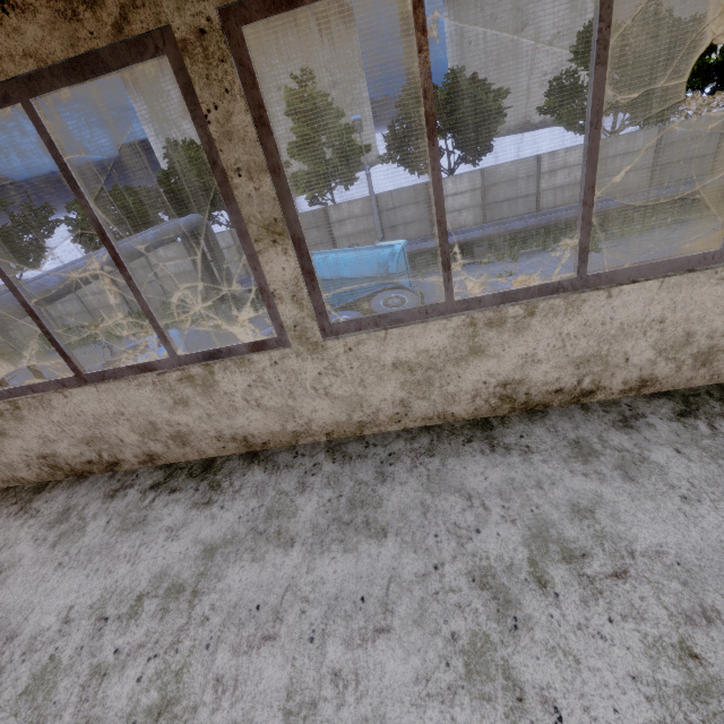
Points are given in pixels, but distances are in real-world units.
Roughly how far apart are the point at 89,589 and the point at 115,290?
87.0ft

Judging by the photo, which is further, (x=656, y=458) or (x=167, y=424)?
(x=167, y=424)

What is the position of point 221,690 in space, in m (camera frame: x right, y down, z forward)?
(-0.59, 1.37, 1.51)

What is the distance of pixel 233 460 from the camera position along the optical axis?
8.86 feet

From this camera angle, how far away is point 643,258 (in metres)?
14.5

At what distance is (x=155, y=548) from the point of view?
220 cm

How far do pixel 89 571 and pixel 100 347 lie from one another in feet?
73.6

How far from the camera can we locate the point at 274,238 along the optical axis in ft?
6.24

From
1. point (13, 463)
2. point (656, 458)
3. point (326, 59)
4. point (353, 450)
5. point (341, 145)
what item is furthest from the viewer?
point (326, 59)

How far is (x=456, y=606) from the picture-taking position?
1577mm

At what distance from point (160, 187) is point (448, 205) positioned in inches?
682

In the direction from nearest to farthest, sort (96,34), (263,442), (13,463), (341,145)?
1. (96,34)
2. (263,442)
3. (13,463)
4. (341,145)

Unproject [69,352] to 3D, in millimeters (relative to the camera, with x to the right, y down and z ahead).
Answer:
(-1926, -63, 2385)

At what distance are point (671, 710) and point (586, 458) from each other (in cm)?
108

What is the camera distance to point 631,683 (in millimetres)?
1261

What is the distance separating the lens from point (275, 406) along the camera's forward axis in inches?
98.8

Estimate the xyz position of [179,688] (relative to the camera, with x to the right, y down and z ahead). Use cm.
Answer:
(-78, 140, 155)

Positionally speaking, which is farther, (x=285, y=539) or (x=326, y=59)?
(x=326, y=59)

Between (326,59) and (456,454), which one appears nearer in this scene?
(456,454)

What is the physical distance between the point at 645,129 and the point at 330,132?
17.2 metres

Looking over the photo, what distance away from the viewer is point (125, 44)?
152 cm

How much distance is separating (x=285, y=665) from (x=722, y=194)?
86.6 ft

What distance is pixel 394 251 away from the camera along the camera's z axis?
534 inches
